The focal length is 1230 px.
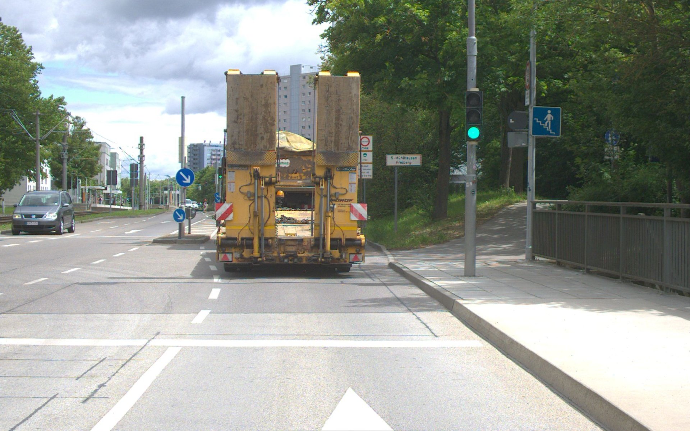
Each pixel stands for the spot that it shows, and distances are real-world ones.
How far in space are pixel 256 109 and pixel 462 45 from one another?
44.5 feet

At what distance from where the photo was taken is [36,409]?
28.6 feet

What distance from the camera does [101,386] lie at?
975cm

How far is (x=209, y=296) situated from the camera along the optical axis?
17715 mm

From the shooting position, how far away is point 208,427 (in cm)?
823

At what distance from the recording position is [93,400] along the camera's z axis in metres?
9.11

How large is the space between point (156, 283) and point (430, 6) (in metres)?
16.2

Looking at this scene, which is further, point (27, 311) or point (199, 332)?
point (27, 311)

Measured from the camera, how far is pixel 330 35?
36401 millimetres

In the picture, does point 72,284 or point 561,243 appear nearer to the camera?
point 72,284

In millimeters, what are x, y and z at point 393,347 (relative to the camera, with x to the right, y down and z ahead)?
(511, 1356, 12312)

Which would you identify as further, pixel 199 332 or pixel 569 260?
pixel 569 260

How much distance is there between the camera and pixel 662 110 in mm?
20235

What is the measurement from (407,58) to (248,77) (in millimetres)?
16014

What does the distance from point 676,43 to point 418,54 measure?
47.5 ft

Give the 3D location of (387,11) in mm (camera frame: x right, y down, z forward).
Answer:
(1233, -5481, 34002)

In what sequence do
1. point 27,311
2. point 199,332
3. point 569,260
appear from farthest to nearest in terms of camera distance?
1. point 569,260
2. point 27,311
3. point 199,332

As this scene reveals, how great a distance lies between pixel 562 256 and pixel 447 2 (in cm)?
1227

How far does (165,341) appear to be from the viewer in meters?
12.7

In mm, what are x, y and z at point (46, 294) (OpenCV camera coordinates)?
(-4301, 1205, 17887)

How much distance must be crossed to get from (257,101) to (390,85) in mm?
14511

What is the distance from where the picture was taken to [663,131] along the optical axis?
67.2 feet

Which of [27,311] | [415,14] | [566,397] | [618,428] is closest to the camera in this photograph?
[618,428]
